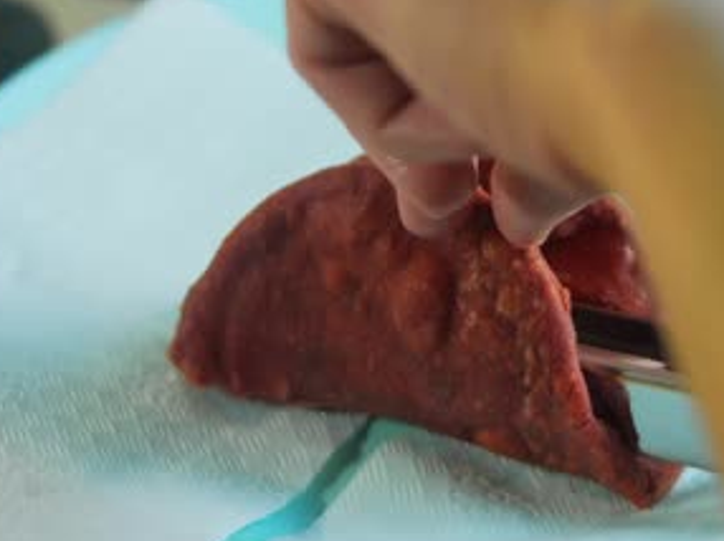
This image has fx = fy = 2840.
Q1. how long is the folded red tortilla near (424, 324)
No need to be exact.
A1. Probably 12 cm.

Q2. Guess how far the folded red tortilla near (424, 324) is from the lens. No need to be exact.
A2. Looks like 68 cm.

